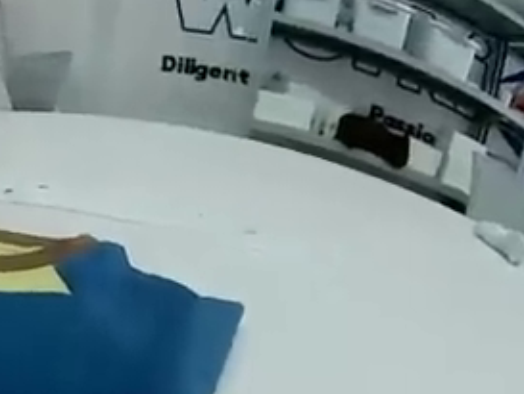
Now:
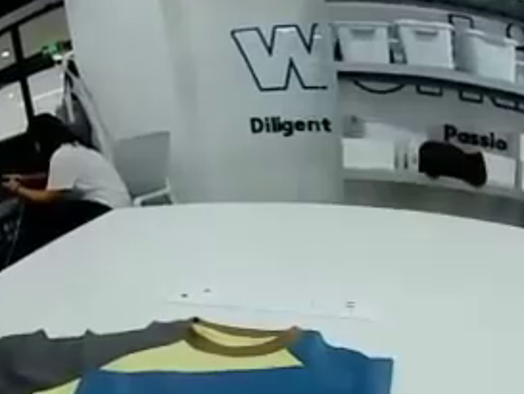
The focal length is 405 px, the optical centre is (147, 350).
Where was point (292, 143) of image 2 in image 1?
[203, 88]
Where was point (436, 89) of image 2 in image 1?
[374, 68]
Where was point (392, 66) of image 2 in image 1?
[335, 30]
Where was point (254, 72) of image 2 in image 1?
[182, 10]
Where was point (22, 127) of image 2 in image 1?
out of view
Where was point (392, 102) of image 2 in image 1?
[322, 70]
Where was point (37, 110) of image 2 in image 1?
out of view
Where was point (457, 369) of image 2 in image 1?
[416, 350]
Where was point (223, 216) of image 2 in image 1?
[99, 125]
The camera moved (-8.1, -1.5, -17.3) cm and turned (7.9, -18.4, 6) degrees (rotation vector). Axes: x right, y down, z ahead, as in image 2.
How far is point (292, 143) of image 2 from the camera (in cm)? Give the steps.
Match in image 1: (203, 88)
Lens distortion: too large to triangulate
Depth by eye: about 220.2 cm
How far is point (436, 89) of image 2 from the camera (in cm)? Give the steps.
Match in image 1: (374, 68)
Lens distortion: too large to triangulate
Depth by eye: about 158.2 cm
